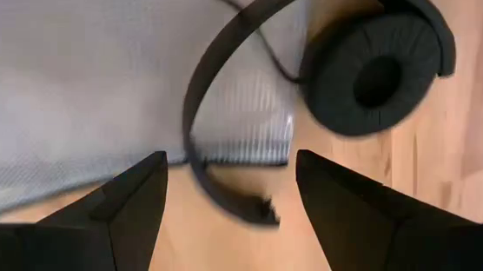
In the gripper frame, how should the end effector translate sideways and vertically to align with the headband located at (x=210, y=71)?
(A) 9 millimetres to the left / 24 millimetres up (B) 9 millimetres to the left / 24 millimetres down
A
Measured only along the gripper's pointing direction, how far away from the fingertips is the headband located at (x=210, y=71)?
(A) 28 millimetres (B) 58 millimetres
B
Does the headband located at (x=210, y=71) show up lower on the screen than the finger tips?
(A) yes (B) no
B
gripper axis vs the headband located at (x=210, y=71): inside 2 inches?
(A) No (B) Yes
B
